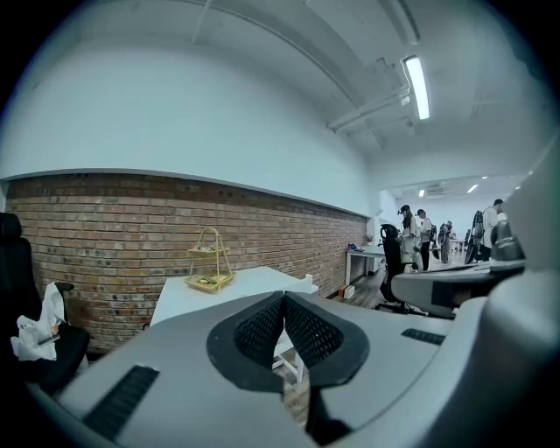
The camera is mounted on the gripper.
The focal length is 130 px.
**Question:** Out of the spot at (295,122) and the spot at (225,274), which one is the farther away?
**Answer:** The spot at (295,122) is deeper.

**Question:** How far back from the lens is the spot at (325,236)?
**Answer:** Roughly 182.2 centimetres from the viewpoint.

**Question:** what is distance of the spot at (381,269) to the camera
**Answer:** Looks like 317.0 centimetres.

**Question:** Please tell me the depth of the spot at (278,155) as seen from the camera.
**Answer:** Approximately 119.4 centimetres.

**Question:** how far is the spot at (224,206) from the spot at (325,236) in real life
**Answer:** My estimate is 139.2 centimetres.

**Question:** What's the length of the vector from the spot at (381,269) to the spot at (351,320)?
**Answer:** That's roughly 433.8 centimetres.

